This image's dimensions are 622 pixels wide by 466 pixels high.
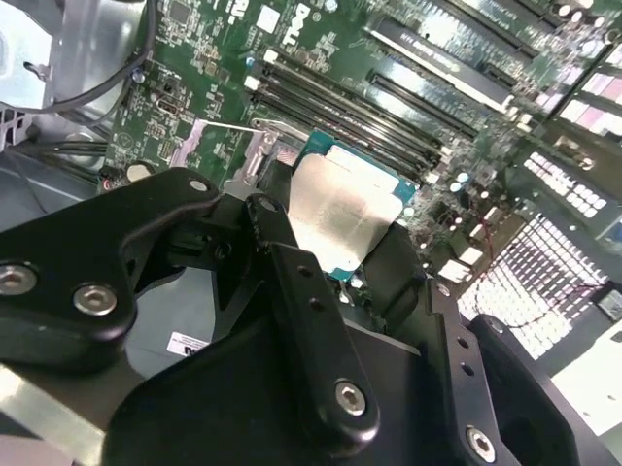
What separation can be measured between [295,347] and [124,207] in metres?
0.048

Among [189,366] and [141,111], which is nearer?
[189,366]

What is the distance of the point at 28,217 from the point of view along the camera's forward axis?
0.272m

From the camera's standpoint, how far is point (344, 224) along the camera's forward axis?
14.7 centimetres

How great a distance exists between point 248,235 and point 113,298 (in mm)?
47

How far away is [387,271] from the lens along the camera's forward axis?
0.141m

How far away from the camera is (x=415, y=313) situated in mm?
113

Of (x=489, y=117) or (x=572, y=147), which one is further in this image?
(x=489, y=117)

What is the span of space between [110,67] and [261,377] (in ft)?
0.954

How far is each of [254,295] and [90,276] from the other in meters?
0.039

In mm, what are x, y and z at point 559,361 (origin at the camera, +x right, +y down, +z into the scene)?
(137, 72, 209)

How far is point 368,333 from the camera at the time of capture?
0.091m

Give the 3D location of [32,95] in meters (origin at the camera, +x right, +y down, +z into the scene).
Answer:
(-0.143, -0.070, 0.196)

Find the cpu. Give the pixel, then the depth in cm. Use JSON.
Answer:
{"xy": [340, 213], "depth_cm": 14.5}

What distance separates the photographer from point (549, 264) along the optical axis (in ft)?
0.836

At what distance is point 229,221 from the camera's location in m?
0.107

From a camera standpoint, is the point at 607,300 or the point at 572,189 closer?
the point at 607,300

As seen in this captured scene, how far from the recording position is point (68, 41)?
0.269 meters
